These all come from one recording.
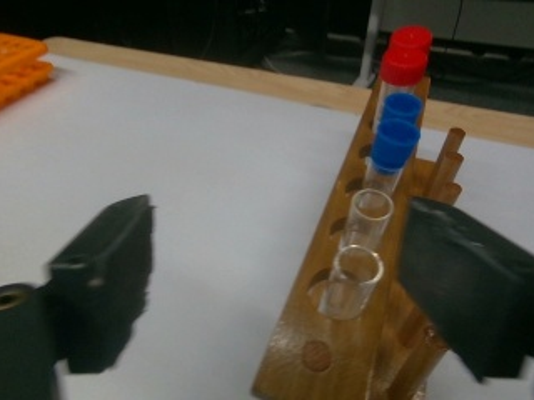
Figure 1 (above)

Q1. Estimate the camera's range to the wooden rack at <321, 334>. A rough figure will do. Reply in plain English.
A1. Its depth is about 13 cm.

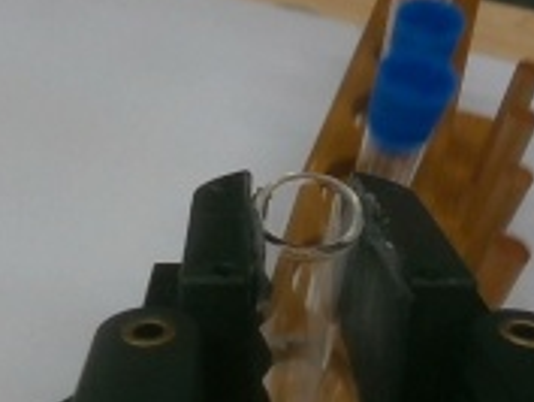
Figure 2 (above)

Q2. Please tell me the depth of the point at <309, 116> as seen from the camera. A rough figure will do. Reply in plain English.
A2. Close to 32 cm.

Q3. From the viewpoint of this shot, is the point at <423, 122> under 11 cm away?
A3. No.

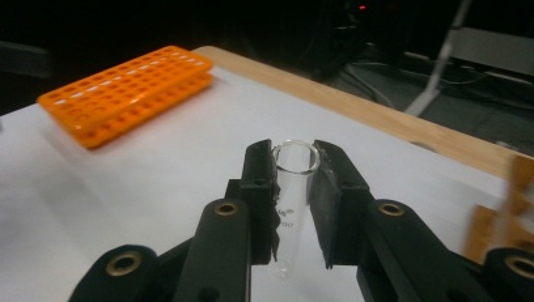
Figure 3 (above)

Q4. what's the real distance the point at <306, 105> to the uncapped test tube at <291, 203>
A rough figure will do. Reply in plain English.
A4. About 38 cm.

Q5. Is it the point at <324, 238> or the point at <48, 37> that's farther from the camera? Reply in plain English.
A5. Probably the point at <48, 37>.

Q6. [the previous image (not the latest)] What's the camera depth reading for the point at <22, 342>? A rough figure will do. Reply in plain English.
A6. Approximately 23 cm.

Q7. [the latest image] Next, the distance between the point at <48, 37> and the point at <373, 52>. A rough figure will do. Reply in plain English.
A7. I'd say 186 cm.

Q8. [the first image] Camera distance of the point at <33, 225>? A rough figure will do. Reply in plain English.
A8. It's roughly 28 cm from the lens.

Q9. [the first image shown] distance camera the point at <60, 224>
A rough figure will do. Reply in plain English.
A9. I'd say 28 cm.

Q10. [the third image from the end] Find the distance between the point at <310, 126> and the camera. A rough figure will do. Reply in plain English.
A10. It's about 38 cm away.

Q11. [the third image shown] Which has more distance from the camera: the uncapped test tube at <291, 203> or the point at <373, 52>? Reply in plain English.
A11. That's the point at <373, 52>.

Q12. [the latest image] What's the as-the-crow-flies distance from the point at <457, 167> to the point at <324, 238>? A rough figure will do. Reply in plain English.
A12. About 34 cm apart.

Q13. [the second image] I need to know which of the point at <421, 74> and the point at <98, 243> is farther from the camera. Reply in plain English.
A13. The point at <98, 243> sits farther back.

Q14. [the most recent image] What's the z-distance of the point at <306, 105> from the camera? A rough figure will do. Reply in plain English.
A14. Estimated at 46 cm.

